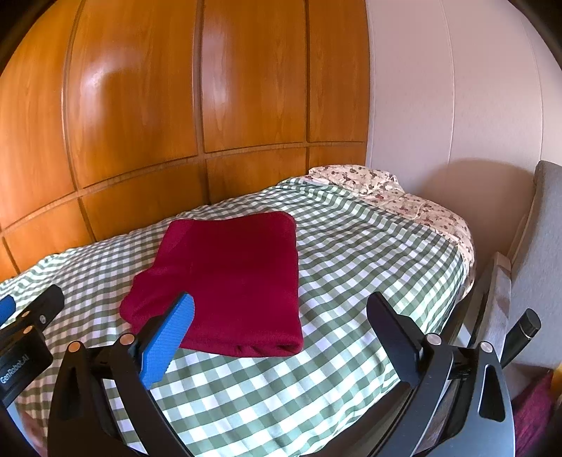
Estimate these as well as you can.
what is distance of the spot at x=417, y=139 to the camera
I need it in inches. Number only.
26.3
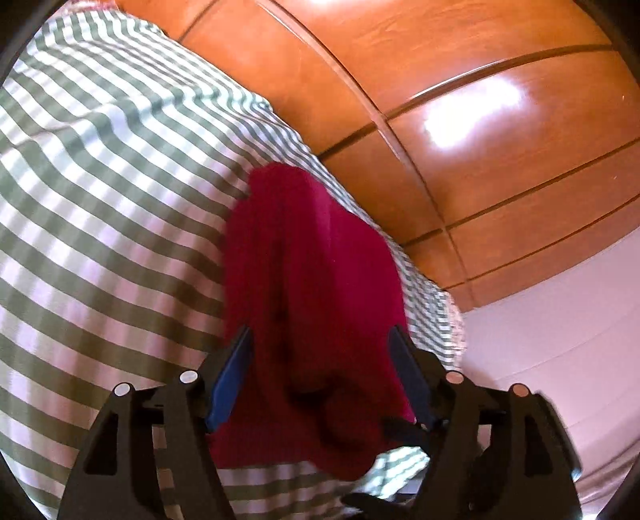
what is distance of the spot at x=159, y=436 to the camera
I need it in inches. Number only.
3.7
